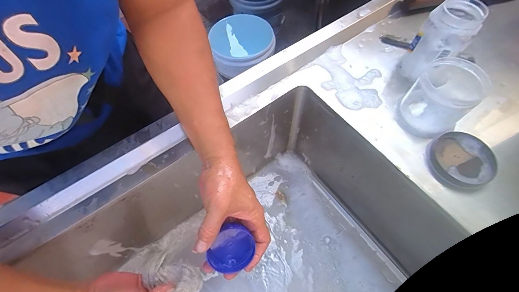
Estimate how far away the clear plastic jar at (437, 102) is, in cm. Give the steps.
Edge pixels: (407, 131), (475, 63)
Physical size ~ 15.3 cm
Apparent size = sqrt((475 - 407)**2 + (131 - 63)**2) = 96 px
Focal length ~ 240 px
Distance = focal length * physical size / apparent size = 240 * 15.3 / 96 = 38.2 cm
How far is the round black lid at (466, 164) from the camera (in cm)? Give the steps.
Edge pixels: (425, 160), (497, 160)
Physical size ~ 10.8 cm
Apparent size = 497 - 425 = 72 px
Distance = focal length * physical size / apparent size = 240 * 10.8 / 72 = 36.0 cm
